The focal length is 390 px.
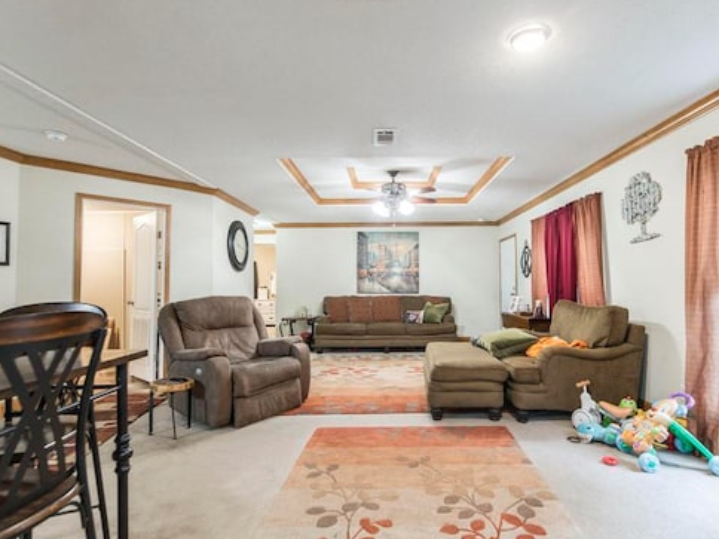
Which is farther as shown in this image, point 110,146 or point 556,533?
point 110,146

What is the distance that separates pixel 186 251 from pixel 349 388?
101 inches

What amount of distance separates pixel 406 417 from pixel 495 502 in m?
1.36

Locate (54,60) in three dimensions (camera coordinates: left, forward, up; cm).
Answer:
(168, 231, 115)

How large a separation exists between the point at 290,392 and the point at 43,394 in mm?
2476

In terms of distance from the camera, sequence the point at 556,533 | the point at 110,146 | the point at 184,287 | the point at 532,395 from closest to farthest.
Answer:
the point at 556,533
the point at 532,395
the point at 110,146
the point at 184,287

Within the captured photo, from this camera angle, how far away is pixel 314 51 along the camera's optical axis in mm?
2158

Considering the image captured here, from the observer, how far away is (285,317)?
7.69 meters

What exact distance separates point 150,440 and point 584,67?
383 centimetres

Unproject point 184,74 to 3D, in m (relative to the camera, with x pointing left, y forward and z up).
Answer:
(1.03, 2.43, 1.15)

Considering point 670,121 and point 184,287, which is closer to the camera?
point 670,121

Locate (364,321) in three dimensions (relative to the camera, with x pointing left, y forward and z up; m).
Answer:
(-0.12, 6.98, -0.96)

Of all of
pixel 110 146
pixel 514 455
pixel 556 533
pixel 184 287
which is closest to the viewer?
pixel 556 533

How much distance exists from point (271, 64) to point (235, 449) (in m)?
2.51

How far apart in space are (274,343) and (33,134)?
2.63 m

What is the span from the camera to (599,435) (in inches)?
104

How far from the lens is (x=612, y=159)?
356 centimetres

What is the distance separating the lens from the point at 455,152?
145 inches

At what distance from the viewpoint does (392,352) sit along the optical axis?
264 inches

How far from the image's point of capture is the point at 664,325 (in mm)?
2881

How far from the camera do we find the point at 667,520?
1.74 metres

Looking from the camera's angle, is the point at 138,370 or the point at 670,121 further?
the point at 138,370

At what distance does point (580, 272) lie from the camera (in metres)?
4.06
